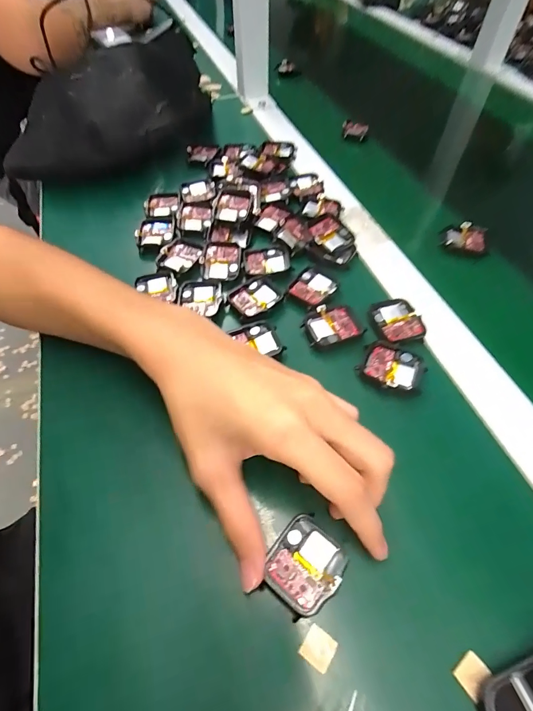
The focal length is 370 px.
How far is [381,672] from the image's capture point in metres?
0.203

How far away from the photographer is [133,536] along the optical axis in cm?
23.0

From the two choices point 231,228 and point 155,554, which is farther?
point 231,228

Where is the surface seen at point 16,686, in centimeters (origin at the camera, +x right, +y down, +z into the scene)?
(-19.9, 26.4, 29.6)

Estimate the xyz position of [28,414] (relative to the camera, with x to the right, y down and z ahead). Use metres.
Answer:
(-0.706, 0.176, 1.099)

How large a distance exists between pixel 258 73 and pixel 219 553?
633 mm

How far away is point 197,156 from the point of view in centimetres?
46.6

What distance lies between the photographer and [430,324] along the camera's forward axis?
0.302m

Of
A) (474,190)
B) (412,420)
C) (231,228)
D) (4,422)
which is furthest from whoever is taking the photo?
(4,422)

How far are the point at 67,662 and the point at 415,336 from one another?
0.304 metres

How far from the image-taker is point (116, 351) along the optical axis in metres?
0.269

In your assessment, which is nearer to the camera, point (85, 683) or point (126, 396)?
point (85, 683)

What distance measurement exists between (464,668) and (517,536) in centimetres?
7.8

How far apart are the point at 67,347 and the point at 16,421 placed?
1007mm

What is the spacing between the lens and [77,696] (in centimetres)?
19.3

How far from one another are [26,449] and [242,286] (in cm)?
100.8

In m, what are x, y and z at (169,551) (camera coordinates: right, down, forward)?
(-0.059, 0.121, 0.228)

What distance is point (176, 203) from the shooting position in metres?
0.406

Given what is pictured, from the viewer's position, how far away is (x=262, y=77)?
560mm

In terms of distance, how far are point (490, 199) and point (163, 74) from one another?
3.044 feet

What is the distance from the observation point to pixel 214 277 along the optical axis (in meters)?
0.342

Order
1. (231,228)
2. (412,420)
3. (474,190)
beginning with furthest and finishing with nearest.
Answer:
(474,190)
(231,228)
(412,420)

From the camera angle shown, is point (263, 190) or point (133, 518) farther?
point (263, 190)
